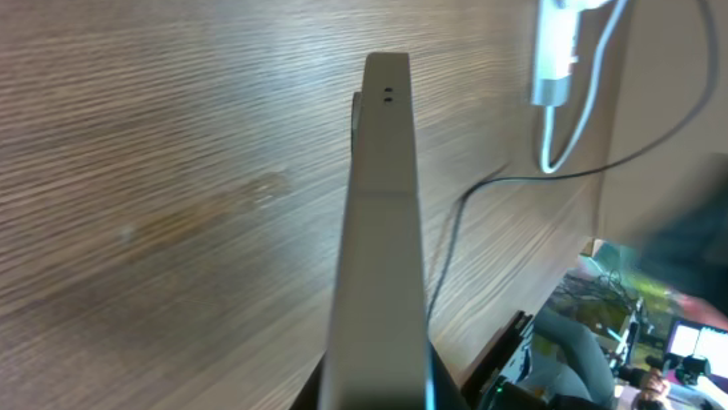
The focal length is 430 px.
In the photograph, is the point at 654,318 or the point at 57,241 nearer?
the point at 57,241

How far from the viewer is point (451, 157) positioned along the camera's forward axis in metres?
0.365

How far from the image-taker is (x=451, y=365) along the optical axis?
480mm

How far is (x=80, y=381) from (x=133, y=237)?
2.49 inches

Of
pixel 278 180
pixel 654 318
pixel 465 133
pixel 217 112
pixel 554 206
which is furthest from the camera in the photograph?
pixel 654 318

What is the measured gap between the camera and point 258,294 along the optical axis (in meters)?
0.244

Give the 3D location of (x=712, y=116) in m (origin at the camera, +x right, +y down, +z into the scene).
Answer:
(0.579, -0.147, 0.676)

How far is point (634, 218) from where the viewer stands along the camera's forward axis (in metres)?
0.832

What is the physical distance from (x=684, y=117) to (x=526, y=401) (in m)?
0.563

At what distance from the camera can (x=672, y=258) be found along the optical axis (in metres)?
0.188

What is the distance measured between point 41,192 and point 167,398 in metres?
0.117

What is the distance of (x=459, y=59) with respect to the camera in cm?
33.7

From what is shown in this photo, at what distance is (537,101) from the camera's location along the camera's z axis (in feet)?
1.526

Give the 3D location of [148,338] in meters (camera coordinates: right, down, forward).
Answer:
(-0.098, 0.061, 0.202)

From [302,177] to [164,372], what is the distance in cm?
11.9

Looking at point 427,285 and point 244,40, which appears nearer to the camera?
point 244,40

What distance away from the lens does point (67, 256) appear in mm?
170

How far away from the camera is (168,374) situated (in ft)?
0.704

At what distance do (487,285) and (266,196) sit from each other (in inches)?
13.65

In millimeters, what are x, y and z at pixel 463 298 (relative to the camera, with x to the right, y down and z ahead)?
(107, 100, 456)

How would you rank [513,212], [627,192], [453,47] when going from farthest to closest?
[627,192] → [513,212] → [453,47]

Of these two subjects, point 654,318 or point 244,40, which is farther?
point 654,318

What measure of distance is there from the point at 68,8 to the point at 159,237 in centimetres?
9.3
